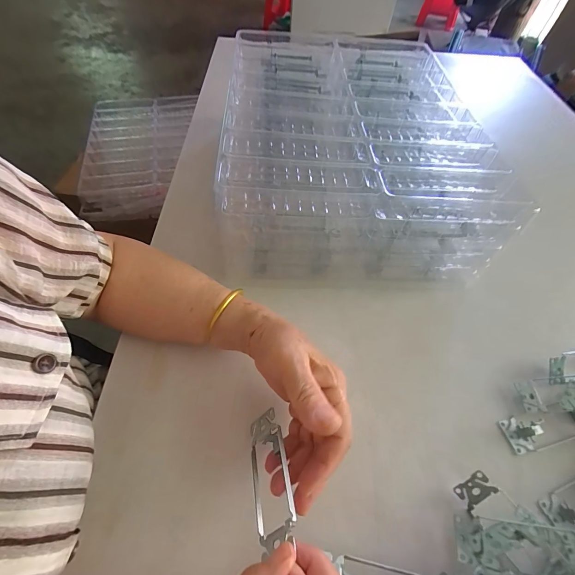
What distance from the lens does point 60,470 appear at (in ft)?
0.623

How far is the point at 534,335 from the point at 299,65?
21.91 inches

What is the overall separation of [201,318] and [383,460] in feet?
0.769

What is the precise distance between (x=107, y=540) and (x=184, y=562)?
71 mm

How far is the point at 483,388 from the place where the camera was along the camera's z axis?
0.349 m

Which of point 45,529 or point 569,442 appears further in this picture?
point 569,442

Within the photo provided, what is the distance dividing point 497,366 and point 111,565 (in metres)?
0.436

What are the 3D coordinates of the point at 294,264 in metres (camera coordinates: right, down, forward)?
(0.009, -0.029, 0.388)

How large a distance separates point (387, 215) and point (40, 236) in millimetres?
321

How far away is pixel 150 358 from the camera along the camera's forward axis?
0.340 meters

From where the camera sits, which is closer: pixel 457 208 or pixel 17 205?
pixel 17 205

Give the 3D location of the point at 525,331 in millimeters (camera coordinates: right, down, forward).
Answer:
(310, 57, 393)

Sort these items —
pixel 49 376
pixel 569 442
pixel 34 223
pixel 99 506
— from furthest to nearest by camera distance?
1. pixel 569 442
2. pixel 99 506
3. pixel 34 223
4. pixel 49 376

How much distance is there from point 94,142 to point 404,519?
1.001 metres

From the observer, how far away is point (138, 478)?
28.4 centimetres

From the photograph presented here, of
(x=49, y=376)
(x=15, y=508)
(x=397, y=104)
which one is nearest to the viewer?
(x=15, y=508)

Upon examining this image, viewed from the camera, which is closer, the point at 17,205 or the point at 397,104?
the point at 17,205

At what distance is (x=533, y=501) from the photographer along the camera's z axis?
0.944ft

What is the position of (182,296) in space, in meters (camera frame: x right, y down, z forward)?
(-0.110, 0.009, 0.315)

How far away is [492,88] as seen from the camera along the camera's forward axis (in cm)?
85.2

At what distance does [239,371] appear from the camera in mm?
343

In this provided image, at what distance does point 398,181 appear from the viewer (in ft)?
1.205

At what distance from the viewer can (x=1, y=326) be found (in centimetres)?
17.9
